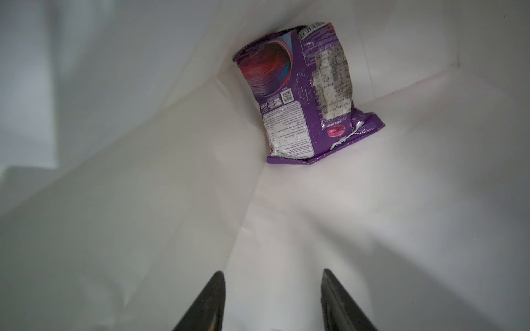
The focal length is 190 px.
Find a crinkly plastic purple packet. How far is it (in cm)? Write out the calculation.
Location: (293, 64)
Opposite edges: (261, 113), (348, 70)
Size in the image = √((348 − 261)² + (113 − 70)²) = 97 px
Physical size ≈ 11.7 cm
Depth = focal length × physical size / size in the image = 190 × 11.7 / 97 = 22.9 cm
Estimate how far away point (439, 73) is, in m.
0.238
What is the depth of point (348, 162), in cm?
24.4
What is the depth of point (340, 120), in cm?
23.3
